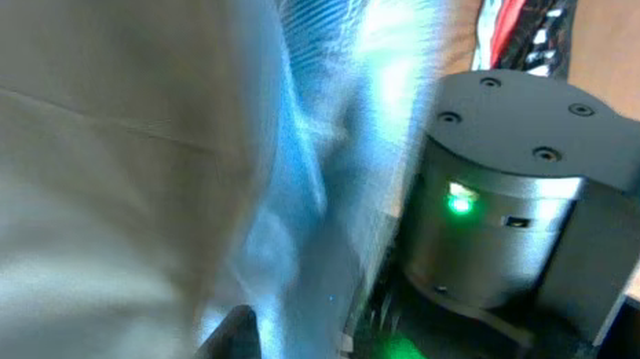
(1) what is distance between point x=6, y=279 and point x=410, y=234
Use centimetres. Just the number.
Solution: 20.4
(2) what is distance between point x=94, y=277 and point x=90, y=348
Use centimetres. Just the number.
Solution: 4.4
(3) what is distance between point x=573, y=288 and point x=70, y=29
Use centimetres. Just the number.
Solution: 23.4
